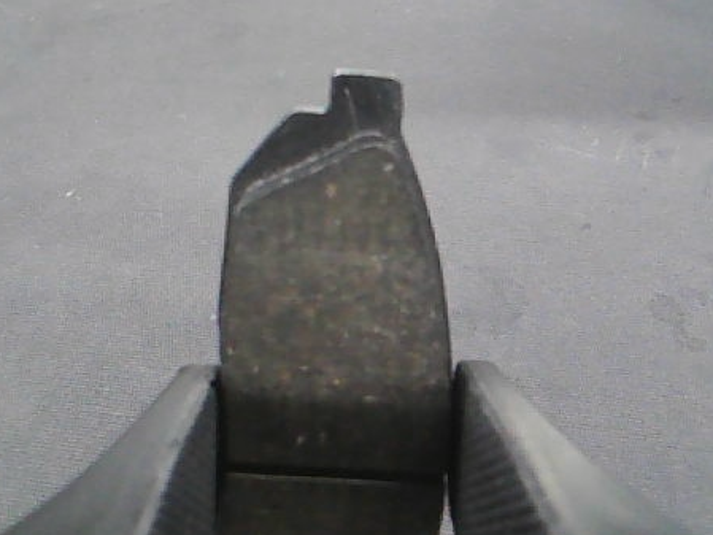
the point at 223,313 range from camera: 119 mm.
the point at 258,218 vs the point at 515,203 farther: The point at 515,203.
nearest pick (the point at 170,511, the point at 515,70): The point at 170,511.
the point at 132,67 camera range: 664 mm.
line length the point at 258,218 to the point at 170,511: 48 mm.
